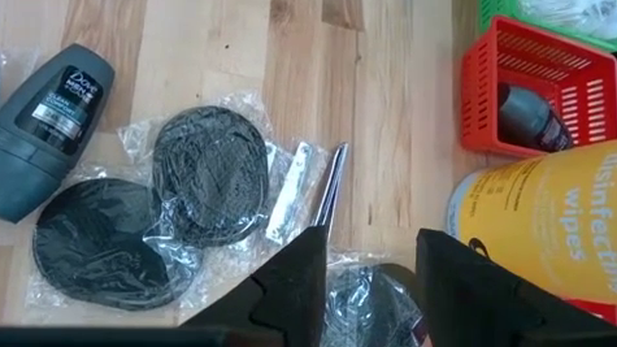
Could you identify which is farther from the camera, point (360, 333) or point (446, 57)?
point (446, 57)

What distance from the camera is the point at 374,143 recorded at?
1.133 ft

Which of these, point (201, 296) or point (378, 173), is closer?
point (201, 296)

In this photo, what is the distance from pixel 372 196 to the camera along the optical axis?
0.337 m

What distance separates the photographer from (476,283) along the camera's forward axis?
0.235ft

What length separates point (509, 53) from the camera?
1.241 ft

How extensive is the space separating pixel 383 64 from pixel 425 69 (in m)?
0.043

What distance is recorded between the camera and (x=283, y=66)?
12.92 inches

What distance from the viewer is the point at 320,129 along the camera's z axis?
1.085ft

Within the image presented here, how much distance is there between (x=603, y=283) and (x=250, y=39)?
28.6cm

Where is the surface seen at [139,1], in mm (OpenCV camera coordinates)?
(-117, -119, 298)

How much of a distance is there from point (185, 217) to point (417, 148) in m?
0.199

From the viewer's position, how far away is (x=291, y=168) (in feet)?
1.031

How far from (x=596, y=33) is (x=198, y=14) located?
14.29 inches

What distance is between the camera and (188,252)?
0.273m

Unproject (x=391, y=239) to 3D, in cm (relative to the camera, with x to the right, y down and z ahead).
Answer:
(6.7, 5.3, 33.8)

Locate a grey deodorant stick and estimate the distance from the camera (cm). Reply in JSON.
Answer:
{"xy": [33, 129], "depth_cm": 23.0}

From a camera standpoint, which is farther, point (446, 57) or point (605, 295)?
point (446, 57)
